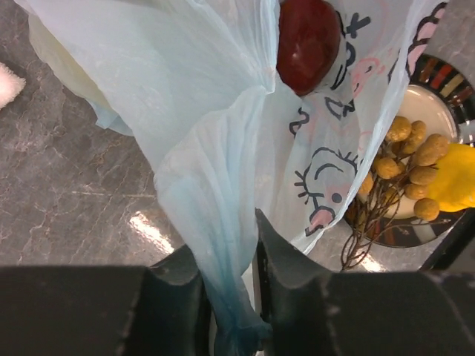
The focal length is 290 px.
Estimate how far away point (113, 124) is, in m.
0.28
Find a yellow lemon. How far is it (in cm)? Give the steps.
Location: (453, 188)
Opposite edges: (450, 144), (450, 211)
Apparent span = 211 - 144 = 67 px
Physical span ≈ 7.4 cm
Distance from the camera = focal length × physical span / apparent span = 290 × 7.4 / 67 = 32.0 cm
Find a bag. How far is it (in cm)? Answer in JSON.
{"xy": [203, 100], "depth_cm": 19.6}
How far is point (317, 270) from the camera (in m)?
0.08
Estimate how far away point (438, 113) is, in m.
0.35
